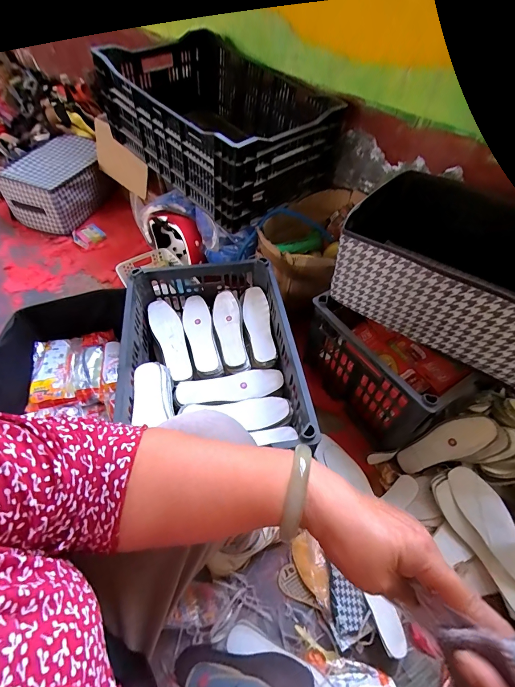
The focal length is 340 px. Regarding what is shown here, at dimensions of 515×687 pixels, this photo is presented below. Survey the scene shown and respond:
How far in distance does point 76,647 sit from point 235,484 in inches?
5.34

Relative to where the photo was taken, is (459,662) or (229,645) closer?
(459,662)

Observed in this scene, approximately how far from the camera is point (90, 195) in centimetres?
141.5

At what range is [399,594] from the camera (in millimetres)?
248

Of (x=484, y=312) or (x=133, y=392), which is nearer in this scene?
(x=484, y=312)

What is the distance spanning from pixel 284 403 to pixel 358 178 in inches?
29.24

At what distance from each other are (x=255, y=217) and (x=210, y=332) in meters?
0.34

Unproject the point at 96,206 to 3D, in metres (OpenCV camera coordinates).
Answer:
(-0.686, -0.586, 1.435)

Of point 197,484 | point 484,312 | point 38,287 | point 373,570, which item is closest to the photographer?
point 373,570

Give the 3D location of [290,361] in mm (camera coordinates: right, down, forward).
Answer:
(70, 38, 718)

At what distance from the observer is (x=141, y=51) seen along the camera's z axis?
3.206ft

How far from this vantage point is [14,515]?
21.2 centimetres

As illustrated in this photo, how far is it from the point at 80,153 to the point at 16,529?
5.830 feet

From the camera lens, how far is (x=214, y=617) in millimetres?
619

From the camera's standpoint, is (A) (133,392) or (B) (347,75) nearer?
(A) (133,392)

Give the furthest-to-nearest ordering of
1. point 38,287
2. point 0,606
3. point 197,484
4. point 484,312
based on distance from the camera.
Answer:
point 38,287
point 484,312
point 197,484
point 0,606

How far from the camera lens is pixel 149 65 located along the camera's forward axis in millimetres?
980

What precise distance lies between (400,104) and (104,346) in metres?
1.01

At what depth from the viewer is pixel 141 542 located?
272mm

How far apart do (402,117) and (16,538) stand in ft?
3.52

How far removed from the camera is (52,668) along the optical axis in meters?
0.19

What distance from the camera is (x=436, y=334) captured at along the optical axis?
0.64 meters

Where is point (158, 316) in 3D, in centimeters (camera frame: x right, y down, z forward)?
(-24.9, -6.8, 84.7)
